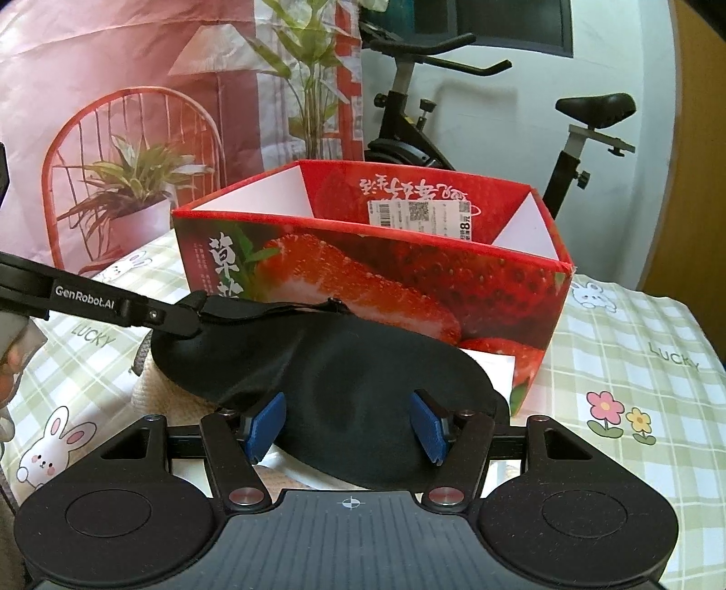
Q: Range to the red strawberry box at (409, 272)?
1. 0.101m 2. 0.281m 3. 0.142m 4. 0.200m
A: 4
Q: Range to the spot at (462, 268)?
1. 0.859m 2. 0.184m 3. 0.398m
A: 2
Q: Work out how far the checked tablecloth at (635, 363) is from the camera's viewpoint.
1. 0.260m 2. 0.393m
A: 1
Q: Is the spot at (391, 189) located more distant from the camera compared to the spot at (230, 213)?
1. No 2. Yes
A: 2
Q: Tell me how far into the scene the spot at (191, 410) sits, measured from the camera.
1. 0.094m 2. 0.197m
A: 2
